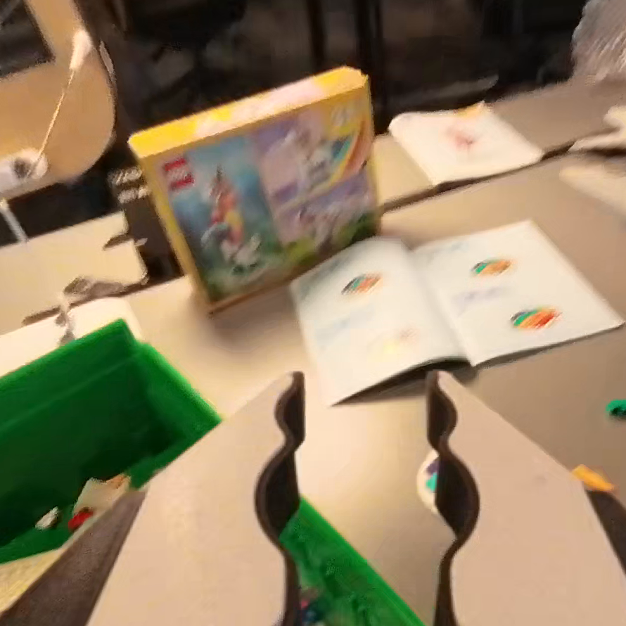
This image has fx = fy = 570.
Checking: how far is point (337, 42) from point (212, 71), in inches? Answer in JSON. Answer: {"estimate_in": 29.4}
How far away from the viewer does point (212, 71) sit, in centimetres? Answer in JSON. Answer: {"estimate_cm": 333.6}
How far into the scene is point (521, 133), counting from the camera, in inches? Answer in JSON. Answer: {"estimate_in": 28.5}
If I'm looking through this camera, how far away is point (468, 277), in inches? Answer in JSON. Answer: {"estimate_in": 20.2}
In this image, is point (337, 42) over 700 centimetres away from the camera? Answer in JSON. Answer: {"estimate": false}
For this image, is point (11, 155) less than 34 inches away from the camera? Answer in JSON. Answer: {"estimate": true}
